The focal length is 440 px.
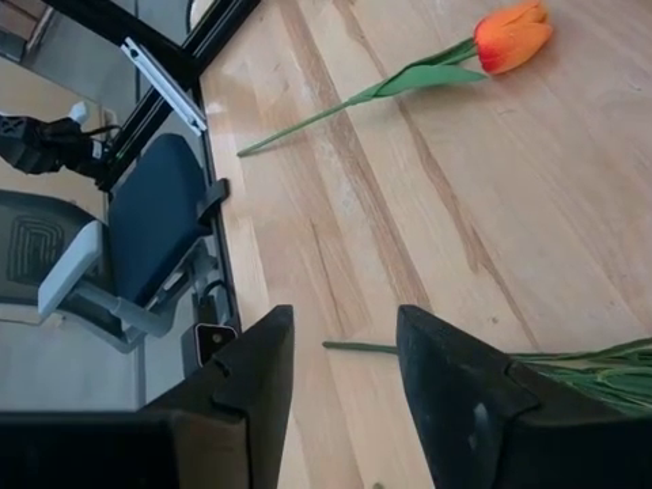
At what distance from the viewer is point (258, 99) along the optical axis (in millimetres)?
495

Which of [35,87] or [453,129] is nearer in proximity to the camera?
[453,129]

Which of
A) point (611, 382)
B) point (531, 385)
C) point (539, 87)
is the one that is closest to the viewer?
point (531, 385)

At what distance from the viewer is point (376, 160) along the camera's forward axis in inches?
13.93

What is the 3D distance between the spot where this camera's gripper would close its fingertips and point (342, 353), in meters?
0.22

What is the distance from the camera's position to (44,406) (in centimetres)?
277.8

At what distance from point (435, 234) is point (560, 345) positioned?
102mm

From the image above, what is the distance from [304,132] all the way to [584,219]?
0.26 m

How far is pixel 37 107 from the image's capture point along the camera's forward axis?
2.77 m

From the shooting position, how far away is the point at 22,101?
2.71m

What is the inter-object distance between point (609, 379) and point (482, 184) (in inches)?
5.18

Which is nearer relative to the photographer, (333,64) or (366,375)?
(366,375)

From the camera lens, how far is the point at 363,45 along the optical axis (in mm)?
401

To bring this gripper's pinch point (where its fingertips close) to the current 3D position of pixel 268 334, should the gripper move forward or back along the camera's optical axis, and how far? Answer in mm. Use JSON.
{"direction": "back", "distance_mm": 25}

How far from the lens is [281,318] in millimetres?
95

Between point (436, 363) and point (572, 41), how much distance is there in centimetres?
27.7

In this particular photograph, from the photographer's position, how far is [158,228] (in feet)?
3.93

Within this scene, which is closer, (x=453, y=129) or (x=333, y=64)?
(x=453, y=129)

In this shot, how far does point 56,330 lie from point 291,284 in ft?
10.83

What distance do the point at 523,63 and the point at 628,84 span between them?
6.5 centimetres

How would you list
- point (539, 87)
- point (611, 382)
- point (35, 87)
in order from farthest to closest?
point (35, 87)
point (539, 87)
point (611, 382)

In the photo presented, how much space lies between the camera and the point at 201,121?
565 mm

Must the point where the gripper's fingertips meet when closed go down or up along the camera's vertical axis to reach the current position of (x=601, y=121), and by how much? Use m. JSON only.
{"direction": "up", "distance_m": 0.088}

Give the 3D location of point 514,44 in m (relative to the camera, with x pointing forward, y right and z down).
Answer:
(0.276, 0.115, -0.124)

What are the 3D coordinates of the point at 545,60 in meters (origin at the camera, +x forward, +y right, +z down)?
(0.284, 0.138, -0.116)

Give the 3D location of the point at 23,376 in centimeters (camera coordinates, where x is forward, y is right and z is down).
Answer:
(320.9, -233.0, 102.0)

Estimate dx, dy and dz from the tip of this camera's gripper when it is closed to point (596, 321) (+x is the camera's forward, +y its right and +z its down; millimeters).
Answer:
(118, 132, 20)
